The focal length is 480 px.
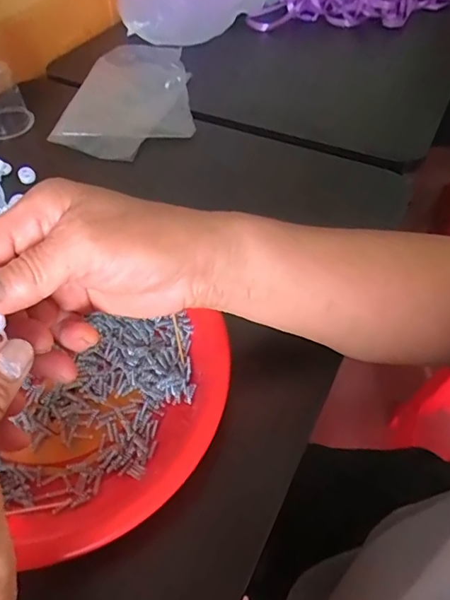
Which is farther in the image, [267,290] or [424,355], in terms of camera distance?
[424,355]

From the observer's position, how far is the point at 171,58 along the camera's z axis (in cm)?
60.0

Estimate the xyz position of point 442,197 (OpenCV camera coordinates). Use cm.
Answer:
(69.7, -33.3, 159.7)

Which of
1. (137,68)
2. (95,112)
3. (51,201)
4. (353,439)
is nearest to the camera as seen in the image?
(51,201)

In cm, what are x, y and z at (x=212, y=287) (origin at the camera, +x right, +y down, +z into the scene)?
(-0.7, -0.7, 26.4)

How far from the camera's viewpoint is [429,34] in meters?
0.731

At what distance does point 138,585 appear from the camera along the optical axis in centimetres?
29.3

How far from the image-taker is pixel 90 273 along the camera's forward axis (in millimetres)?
223

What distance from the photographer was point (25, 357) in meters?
0.209

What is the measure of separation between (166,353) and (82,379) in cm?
5.7

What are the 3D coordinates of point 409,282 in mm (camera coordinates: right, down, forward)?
(110, -11, 301)

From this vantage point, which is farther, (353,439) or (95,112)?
(353,439)

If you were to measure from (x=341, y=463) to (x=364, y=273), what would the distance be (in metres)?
0.307

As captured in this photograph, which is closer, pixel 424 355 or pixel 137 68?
pixel 424 355

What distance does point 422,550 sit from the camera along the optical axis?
0.290m

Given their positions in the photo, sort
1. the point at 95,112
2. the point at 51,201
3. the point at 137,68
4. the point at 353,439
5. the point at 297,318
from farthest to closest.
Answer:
the point at 353,439 → the point at 137,68 → the point at 95,112 → the point at 297,318 → the point at 51,201

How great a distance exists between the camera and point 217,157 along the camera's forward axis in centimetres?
56.5

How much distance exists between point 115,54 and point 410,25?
0.439 m

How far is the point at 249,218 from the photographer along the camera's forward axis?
26.9 cm

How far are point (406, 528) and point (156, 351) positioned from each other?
195mm

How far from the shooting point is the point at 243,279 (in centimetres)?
26.9

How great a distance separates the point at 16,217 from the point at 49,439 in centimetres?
14.1

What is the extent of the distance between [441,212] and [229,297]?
5.244 ft
